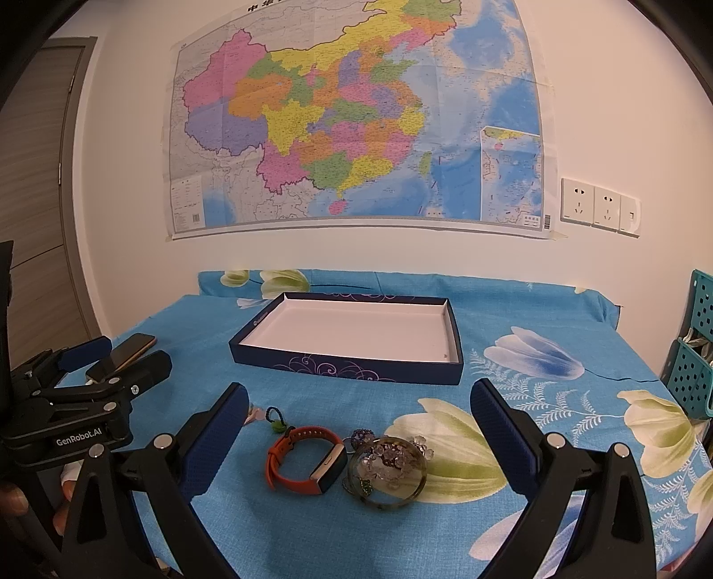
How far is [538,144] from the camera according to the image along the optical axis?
14.57 inches

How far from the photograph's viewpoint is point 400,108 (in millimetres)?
406

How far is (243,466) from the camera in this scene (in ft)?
0.650

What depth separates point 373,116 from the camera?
0.422m

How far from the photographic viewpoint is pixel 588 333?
360 millimetres

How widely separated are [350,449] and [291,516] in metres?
0.084

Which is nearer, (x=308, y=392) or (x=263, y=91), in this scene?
(x=308, y=392)

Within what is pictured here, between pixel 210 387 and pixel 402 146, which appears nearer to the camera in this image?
pixel 210 387

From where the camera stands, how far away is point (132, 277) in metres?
0.751

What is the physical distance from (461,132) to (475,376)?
1.384 feet

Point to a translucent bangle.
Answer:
(386, 471)

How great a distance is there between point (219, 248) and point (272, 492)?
1.968 feet

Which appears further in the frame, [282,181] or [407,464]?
[282,181]

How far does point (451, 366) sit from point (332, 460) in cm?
16.5

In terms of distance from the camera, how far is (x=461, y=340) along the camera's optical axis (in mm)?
382

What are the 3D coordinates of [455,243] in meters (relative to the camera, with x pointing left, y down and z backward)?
(-0.187, -0.124, -0.494)

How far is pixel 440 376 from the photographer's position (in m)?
0.292

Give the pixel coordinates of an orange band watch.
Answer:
(305, 461)

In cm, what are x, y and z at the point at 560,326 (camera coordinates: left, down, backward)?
(-36.5, 3.2, -39.2)
